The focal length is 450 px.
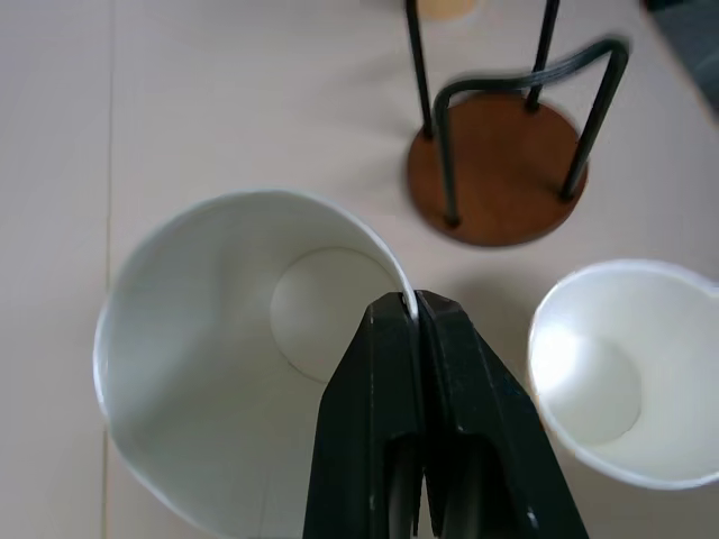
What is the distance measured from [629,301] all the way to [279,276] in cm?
14.6

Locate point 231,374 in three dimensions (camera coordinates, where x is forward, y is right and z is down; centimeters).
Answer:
(13.8, -4.1, 3.2)

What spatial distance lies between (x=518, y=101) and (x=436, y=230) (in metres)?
0.099

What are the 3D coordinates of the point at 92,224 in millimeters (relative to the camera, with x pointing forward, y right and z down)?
(332, -206, -37)

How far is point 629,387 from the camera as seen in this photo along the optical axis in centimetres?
22.0

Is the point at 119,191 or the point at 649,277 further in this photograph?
the point at 119,191

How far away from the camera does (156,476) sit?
91 mm

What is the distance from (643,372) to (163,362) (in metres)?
0.216

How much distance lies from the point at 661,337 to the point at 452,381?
17.3 cm

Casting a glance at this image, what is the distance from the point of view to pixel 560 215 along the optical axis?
249 mm

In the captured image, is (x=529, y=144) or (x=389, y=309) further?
(x=529, y=144)

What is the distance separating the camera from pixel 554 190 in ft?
0.833

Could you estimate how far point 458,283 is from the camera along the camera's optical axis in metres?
0.256

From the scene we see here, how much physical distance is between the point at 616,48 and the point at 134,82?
368mm

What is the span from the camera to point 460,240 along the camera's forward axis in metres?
0.262

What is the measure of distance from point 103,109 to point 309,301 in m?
0.328

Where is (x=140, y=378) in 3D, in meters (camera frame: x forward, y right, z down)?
(0.103, -0.052, 0.025)

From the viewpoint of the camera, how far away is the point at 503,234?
0.254 metres

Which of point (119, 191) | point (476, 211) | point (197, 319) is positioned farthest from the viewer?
point (119, 191)

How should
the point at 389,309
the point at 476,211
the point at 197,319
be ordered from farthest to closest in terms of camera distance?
the point at 476,211 → the point at 197,319 → the point at 389,309

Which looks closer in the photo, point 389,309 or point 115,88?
point 389,309

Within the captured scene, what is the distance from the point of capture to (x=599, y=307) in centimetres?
19.6

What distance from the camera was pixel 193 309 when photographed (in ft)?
0.403
